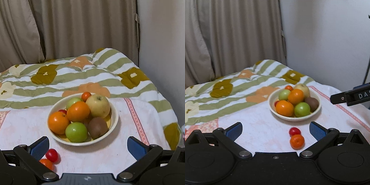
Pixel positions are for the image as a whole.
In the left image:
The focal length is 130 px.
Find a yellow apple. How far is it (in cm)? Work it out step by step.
Pixel: (98, 105)
Opposite edges: (93, 94), (105, 118)
Size in the image = √((105 − 93)² + (118 − 94)²) = 27 px
Actual size ≈ 7.1 cm
Depth = focal length × actual size / size in the image = 130 × 7.1 / 27 = 34.2 cm
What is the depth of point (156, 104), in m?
0.586
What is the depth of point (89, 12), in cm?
103.5
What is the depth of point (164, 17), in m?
0.641
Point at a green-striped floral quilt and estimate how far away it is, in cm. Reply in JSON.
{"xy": [67, 78], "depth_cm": 89.0}
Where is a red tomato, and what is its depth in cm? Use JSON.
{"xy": [52, 155], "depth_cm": 27.4}
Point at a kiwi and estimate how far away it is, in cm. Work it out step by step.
Pixel: (97, 127)
Opposite edges: (88, 132), (106, 122)
Size in the image = √((106 − 88)² + (132 − 122)²) = 21 px
Actual size ≈ 4.7 cm
Depth = focal length × actual size / size in the image = 130 × 4.7 / 21 = 29.1 cm
